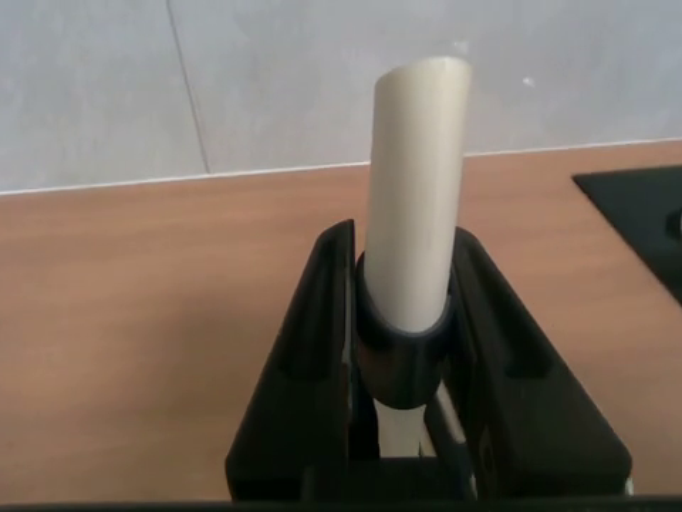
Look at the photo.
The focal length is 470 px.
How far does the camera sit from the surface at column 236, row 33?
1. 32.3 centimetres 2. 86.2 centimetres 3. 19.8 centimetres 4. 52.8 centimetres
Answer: 4.
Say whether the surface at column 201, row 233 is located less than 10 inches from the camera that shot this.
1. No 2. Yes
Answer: 1.
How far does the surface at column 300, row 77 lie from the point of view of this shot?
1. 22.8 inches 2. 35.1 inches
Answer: 1.
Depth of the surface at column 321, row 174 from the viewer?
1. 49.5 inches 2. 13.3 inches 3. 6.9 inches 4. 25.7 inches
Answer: 4.
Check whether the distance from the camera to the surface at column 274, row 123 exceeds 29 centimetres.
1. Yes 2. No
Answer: 1.
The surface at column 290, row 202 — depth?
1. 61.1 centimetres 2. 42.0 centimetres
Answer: 1.
